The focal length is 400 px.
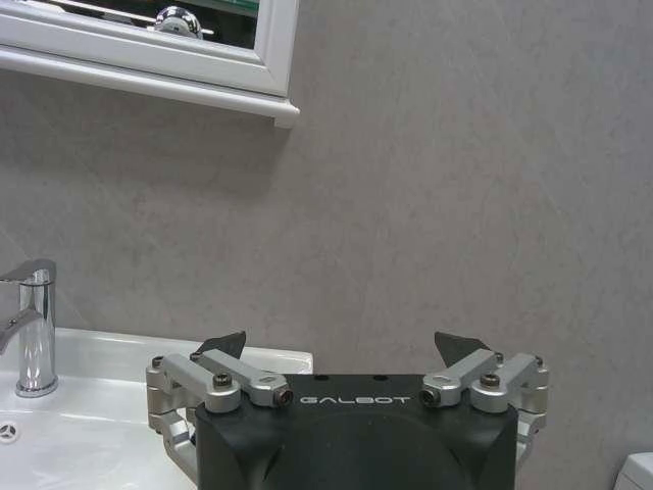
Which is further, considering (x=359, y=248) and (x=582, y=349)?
(x=582, y=349)

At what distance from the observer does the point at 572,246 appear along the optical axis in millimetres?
751

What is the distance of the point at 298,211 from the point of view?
66.2 centimetres

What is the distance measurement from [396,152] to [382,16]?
0.213 metres

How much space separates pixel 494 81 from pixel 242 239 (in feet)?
1.654

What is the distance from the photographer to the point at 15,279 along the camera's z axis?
0.486 meters

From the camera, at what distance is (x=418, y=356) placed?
74.1 cm

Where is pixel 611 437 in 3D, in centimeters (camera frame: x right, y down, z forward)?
(61.5, 40.0, 83.6)

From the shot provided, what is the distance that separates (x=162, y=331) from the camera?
66.6 cm

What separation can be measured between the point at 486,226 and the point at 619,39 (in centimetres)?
40.2

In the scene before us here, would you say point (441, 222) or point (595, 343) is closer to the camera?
point (441, 222)

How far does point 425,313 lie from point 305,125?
39.5 centimetres

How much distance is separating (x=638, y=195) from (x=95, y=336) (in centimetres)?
100.3

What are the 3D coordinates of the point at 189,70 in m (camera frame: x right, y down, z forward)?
(-0.164, -0.221, 0.494)

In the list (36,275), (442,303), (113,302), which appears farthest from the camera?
(442,303)

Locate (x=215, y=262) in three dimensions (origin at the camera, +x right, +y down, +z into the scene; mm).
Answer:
(-174, 24, 658)

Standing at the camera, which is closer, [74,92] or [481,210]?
[74,92]

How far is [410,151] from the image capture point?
673mm

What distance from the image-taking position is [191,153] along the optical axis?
623 millimetres

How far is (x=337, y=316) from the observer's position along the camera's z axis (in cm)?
70.5

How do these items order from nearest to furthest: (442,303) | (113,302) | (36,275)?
(36,275)
(113,302)
(442,303)

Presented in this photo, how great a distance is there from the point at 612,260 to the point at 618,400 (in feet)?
0.994

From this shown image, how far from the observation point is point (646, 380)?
82.3 cm
